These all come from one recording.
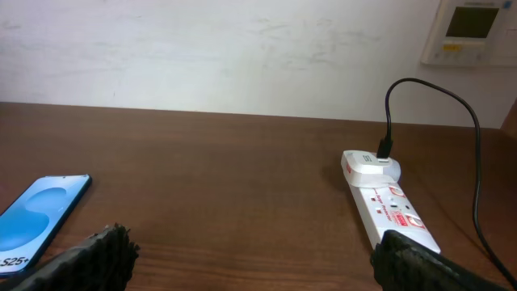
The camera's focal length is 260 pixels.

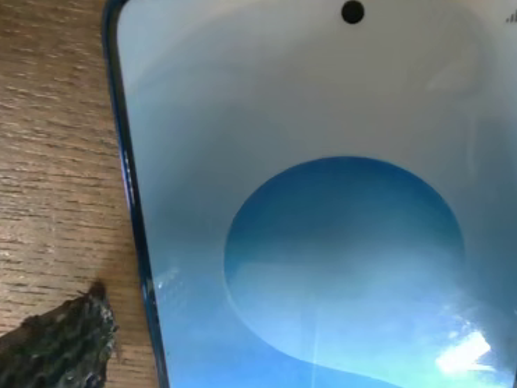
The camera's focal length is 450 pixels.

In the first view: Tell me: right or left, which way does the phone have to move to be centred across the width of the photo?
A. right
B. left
A.
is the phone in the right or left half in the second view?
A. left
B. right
B.
